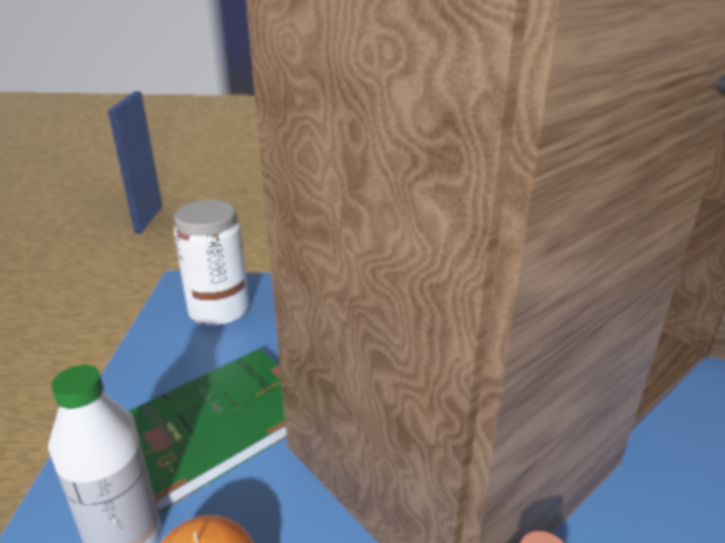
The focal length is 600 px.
If I drew a straight line from the jar at (212, 262) to the book at (210, 426), how long would it be? I need it in centimetres. Leave out the unit.
Answer:
19.4
At what distance from the camera does the book at (210, 426) appear? I need it in centimetres. Leave out the unit.
Answer:
57.8
Give me the range from the camera to the jar at (212, 262). I need it in centimetres. Leave out the unit.
Answer:
68.7
Estimate the distance from the camera to the spot at (720, 321). I need it in centimetres. Leave out the unit.
Answer:
65.1
is the camera less than 40cm away from the spot at (155, 475)
Answer:
no
Please compare the spot at (230, 436) and the spot at (134, 290) and say which is nearer to the camera.
Answer:
spot at (230, 436)
What's the 3D distance the spot at (155, 475) to the spot at (134, 290)? I need it in centimetres. Leave out the unit.
Answer:
207.3
Estimate depth: the spot at (555, 46). I need it in centimetres. Leave out the unit.
Answer:
22.7
